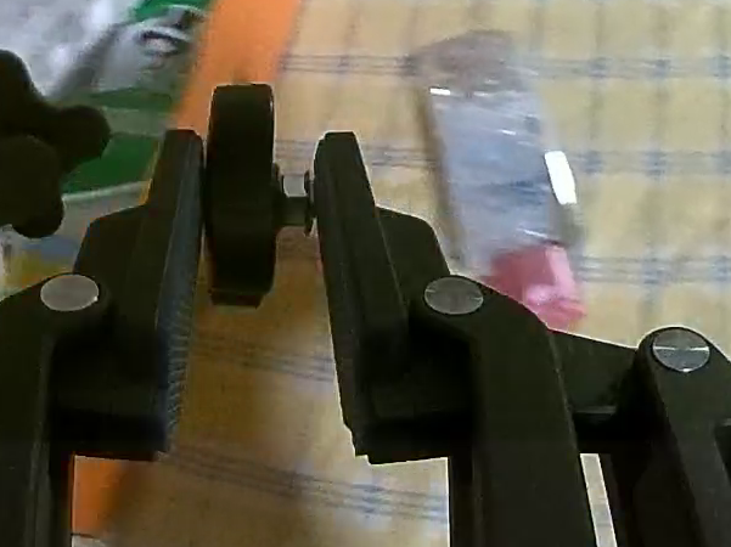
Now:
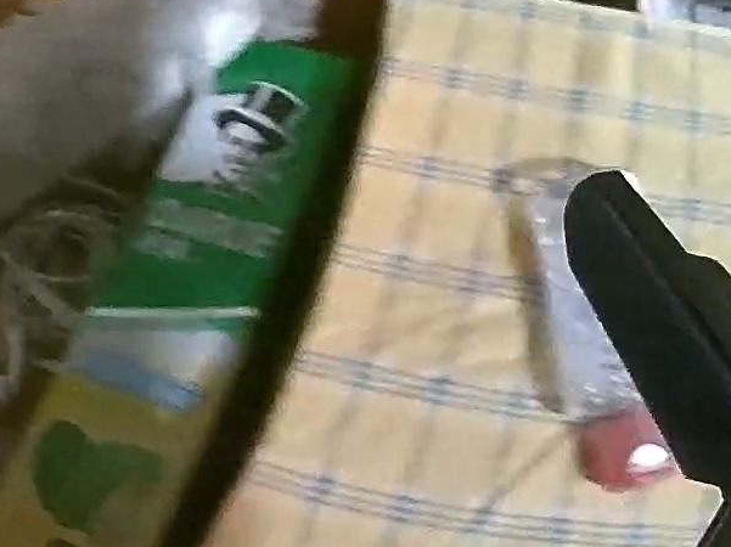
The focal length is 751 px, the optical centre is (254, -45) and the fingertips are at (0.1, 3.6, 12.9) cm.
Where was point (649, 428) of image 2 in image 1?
[539, 266]
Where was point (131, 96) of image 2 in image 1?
[69, 32]
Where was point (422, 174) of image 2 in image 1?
[339, 71]
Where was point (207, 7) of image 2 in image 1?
out of view
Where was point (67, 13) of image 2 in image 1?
out of view
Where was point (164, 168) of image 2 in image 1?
[99, 83]
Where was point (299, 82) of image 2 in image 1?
out of view
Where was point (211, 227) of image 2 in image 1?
[134, 122]
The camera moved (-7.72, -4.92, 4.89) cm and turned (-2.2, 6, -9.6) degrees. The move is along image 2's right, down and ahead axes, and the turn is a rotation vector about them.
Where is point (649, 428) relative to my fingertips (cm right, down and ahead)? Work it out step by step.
Same point in image 1: (539, 266)
Lens distortion: too large to triangulate
Depth ≈ 19.0 cm
Right of the camera ≈ 13.4 cm
Down from the camera ≈ 16.0 cm
From the fingertips = (right, down, depth) - fingertips = (13.4, 16.0, 19.0) - (0.1, 3.6, 12.9) = (13.3, 12.4, 6.1) cm
Between the fingers? no
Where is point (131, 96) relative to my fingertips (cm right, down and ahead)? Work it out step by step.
Same point in image 1: (69, 32)
Lens distortion: small
Corrected for the turn = (69, 32) rotated by (2.2, -6, 9.6) degrees = (-24, -34)
Shift in x = -24 - 131 = -155 px
Pixels from centre = -24 - 254 = -278 px
Depth = (focal length * move right - pixels from centre * move ahead) / shift = (751 * (-7.72) - (-278) * 4.89) / (-155) = (-5797.72 - (-1359.42)) / (-155) = -4438.3 / (-155) = 28.6 cm
Right of the camera ≈ -4.8 cm
Down from the camera ≈ 5.5 cm
From the fingertips = (right, down, depth) - fingertips = (-4.8, 5.5, 28.6) - (0.1, 3.6, 12.9) = (-4.9, 1.9, 15.7) cm
Between the fingers? no
